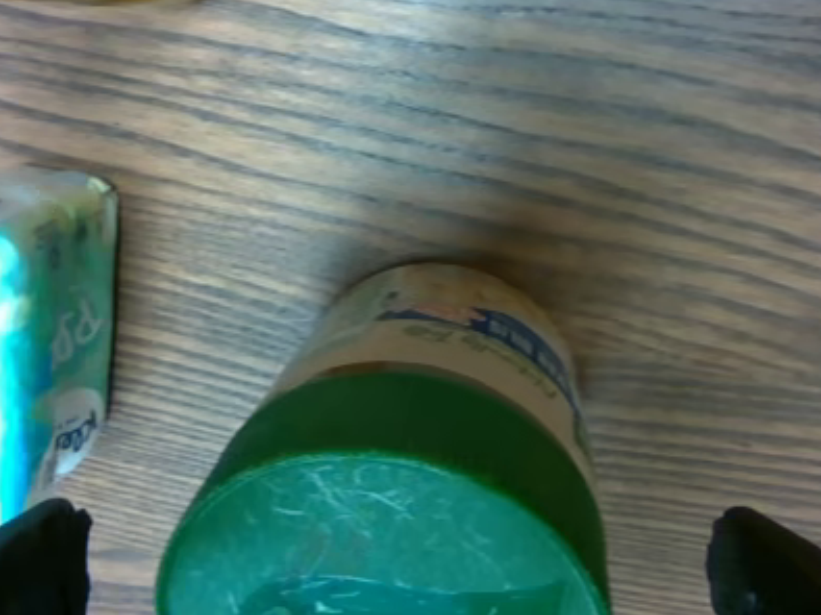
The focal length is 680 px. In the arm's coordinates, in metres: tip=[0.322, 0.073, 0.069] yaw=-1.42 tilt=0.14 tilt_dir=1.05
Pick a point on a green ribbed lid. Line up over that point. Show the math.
Green ribbed lid: pixel (388, 543)
Spot straight below the gripper: (411, 539)
Offset right in the image ≈ -0.003 m
Offset up in the image ≈ 0.003 m
Image right, in the arm's axes = (cos(yaw), sin(yaw)) = (cos(-1.42), sin(-1.42)) = (0.150, -0.989)
Image up, in the arm's axes = (-sin(yaw), cos(yaw)) = (0.989, 0.150)
Move = offset right × image right + offset up × image up = -0.003 × (0.150, -0.989) + 0.003 × (0.989, 0.150) = (0.003, 0.003) m
New position = tip + move = (0.322, 0.073) + (0.003, 0.003) = (0.325, 0.076) m
Distance to move = √(0.003² + 0.003²) = 0.004 m
Already lined up (within 0.02 m)? 0.004 < 0.02, so yes
